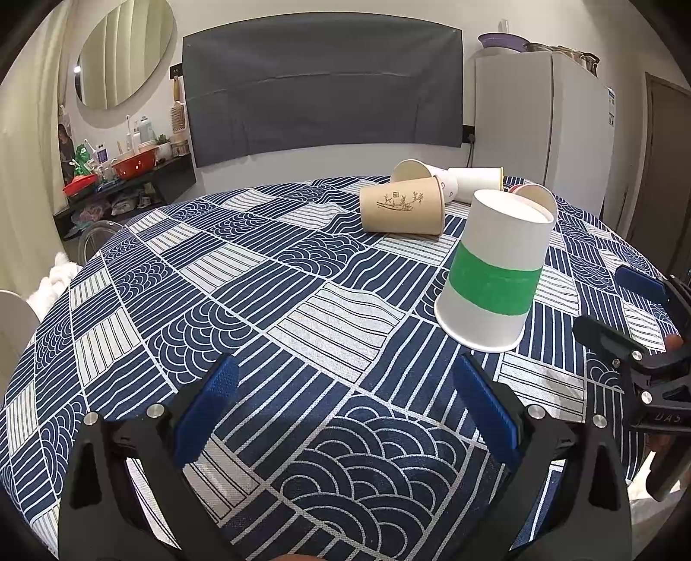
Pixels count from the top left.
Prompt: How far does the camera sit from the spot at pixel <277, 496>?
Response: 8.8 centimetres

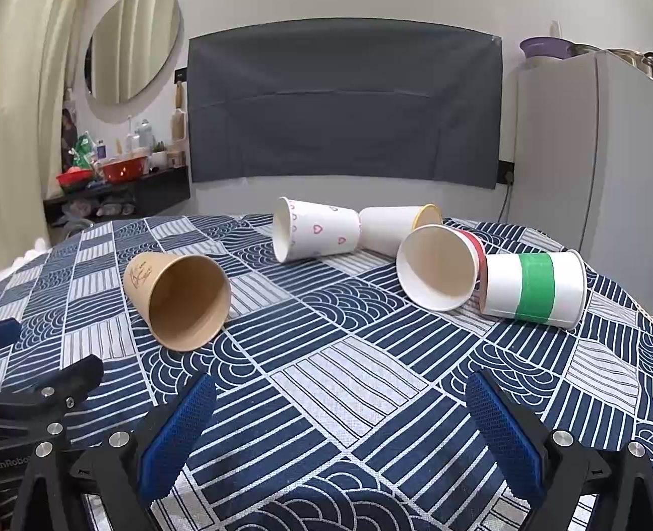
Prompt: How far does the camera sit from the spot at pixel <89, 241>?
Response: 46.5 centimetres

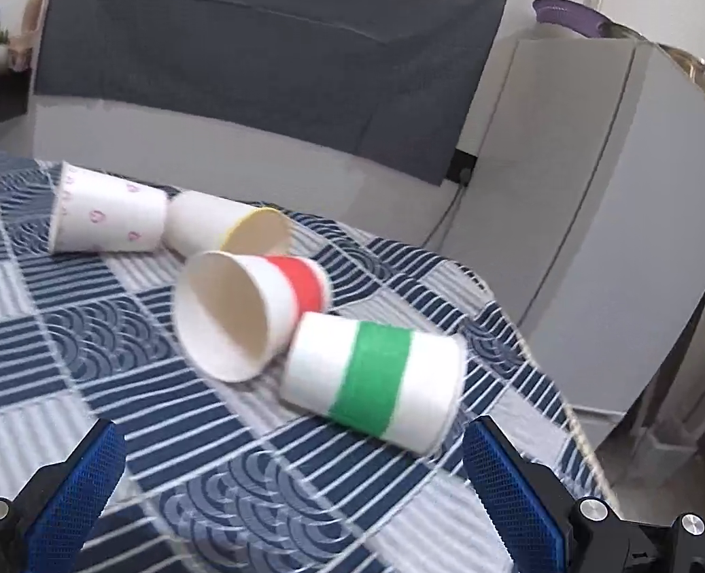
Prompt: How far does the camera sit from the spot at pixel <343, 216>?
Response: 109.2 centimetres

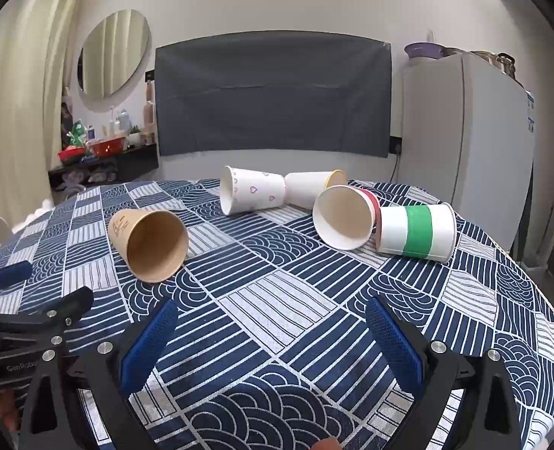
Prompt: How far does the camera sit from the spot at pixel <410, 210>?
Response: 23.0 centimetres

